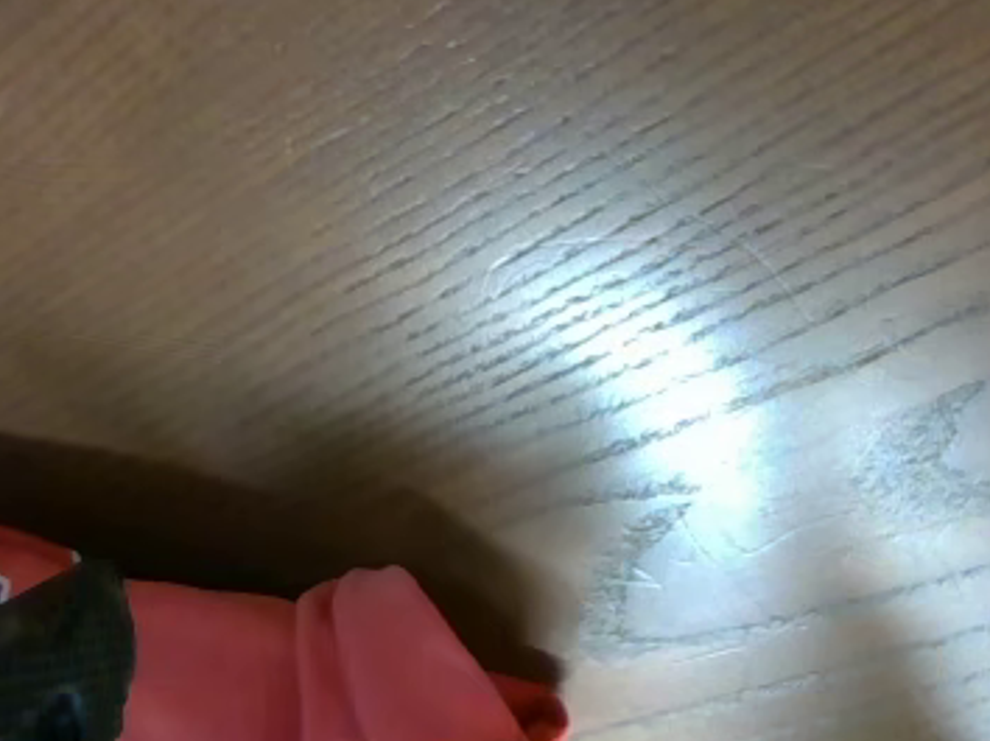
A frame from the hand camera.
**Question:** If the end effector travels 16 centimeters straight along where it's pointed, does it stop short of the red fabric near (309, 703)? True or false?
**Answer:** False.

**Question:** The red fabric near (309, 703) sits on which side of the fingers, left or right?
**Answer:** Left.

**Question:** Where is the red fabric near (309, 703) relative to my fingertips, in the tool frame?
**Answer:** 6.3 centimeters to the left / 10.6 centimeters down / 8.4 centimeters forward.

